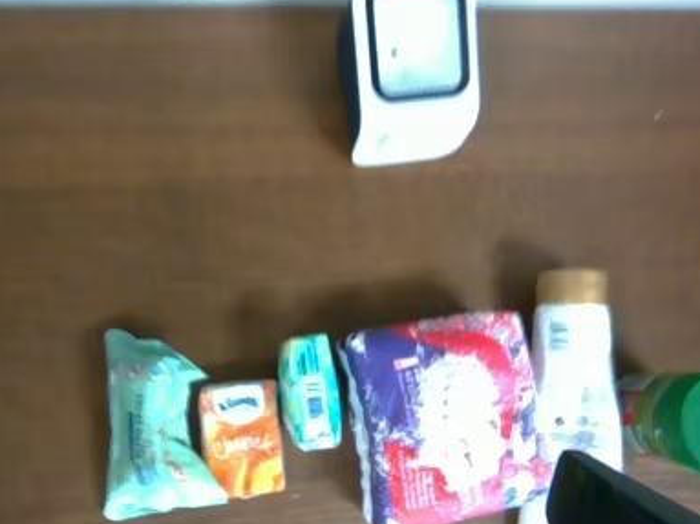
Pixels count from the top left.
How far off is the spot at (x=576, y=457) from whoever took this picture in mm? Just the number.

95

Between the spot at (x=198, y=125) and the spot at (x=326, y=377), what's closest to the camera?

spot at (x=326, y=377)

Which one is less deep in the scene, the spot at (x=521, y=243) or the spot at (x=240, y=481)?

spot at (x=240, y=481)

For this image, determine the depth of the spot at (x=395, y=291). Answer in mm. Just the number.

471

